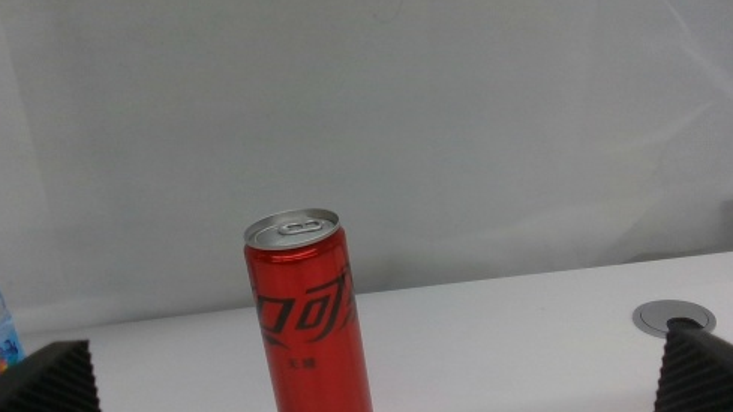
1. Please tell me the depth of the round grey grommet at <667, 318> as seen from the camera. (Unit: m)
roughly 0.507 metres
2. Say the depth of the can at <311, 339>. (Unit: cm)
roughly 35.9 centimetres
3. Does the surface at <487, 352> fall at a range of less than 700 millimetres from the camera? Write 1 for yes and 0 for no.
1
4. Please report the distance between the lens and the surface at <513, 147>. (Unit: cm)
roughly 60.2 centimetres
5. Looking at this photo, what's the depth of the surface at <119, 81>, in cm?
roughly 55.3 centimetres
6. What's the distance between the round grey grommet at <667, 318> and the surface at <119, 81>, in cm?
roughly 46.5 centimetres
